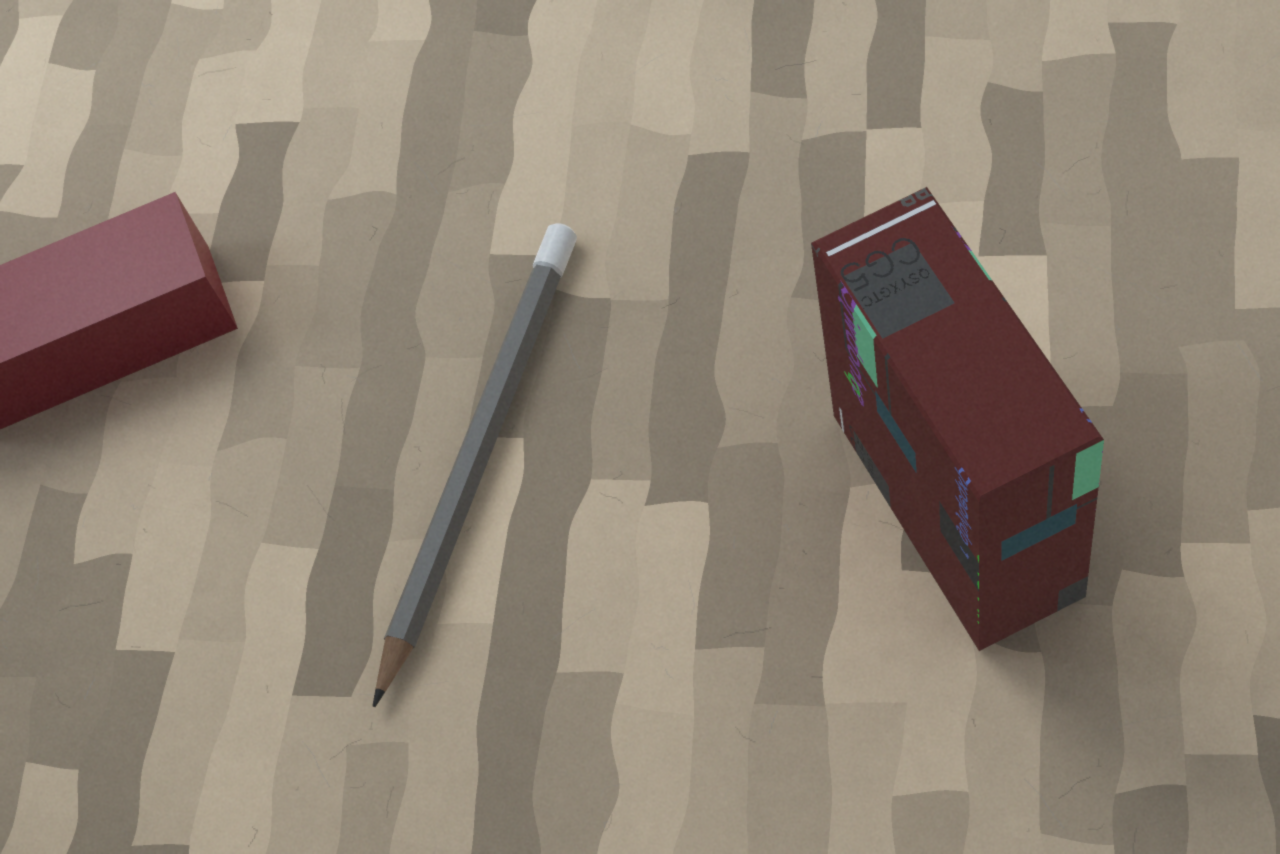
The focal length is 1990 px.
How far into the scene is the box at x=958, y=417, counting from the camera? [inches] 15.9 inches
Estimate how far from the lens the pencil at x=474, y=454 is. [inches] 19.7 inches
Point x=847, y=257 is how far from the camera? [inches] 16.8 inches
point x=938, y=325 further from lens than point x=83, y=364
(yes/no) no
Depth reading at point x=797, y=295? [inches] 20.4 inches
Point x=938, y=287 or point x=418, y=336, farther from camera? point x=418, y=336
